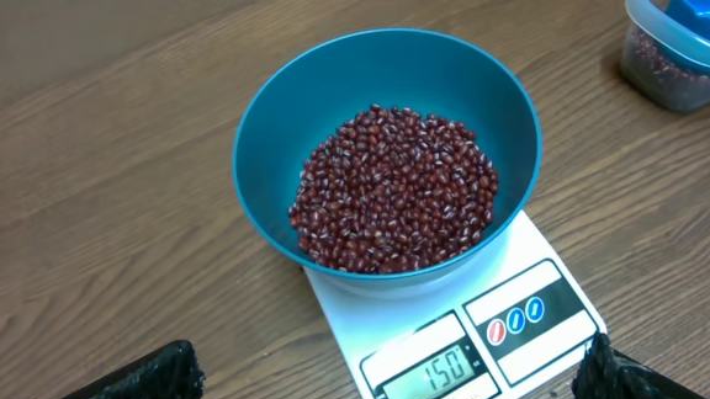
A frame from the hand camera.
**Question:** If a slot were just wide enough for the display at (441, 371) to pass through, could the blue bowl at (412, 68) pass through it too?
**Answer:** no

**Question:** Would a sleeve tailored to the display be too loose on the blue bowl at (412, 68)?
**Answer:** no

